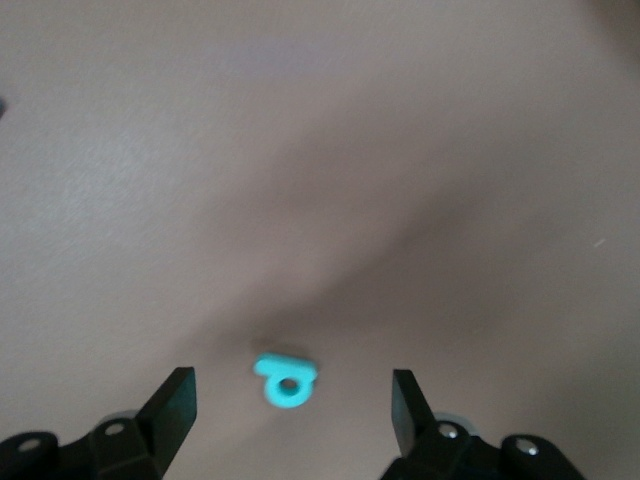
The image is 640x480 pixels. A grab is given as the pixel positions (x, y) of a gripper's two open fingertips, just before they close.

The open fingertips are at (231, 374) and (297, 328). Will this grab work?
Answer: No

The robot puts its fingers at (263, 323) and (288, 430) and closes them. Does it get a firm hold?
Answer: Yes

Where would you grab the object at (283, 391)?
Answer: [[274, 418], [292, 338]]

